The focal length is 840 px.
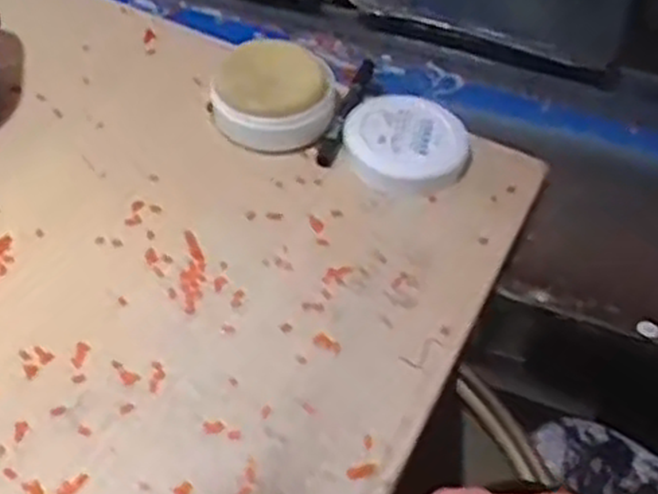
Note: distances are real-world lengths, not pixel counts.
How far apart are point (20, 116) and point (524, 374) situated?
0.704m

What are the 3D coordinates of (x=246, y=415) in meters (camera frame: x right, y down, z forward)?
(-0.053, 0.108, 0.542)

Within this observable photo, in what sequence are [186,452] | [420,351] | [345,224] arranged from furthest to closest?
[345,224] → [420,351] → [186,452]

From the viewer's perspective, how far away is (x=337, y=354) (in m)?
0.580

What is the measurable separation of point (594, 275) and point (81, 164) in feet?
1.375

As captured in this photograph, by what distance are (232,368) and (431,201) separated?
23.3 cm

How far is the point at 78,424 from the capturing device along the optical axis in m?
0.531

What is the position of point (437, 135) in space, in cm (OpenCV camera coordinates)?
(9.3, -9.5, 71.2)

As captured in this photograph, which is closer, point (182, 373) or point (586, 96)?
point (182, 373)

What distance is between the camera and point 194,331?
0.588 metres

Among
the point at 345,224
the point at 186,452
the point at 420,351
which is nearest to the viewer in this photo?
the point at 186,452

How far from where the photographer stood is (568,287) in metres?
0.648

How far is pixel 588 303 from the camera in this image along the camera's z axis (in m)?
0.651

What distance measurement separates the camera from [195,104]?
29.42 inches

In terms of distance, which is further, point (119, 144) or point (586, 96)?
point (586, 96)

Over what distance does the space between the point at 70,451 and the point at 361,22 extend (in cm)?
54.8

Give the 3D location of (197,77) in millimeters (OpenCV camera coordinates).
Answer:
(-122, -156, 773)

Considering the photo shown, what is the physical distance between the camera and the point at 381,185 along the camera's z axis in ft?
2.270

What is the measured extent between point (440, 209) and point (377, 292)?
111 millimetres

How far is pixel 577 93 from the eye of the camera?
0.791 meters

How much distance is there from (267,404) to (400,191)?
0.228 m

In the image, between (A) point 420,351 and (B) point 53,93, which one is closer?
(A) point 420,351

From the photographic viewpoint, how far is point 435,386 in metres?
0.565
